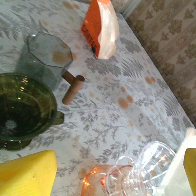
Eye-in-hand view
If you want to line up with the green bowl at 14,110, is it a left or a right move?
left
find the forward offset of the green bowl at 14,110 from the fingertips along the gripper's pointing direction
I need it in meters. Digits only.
0.164
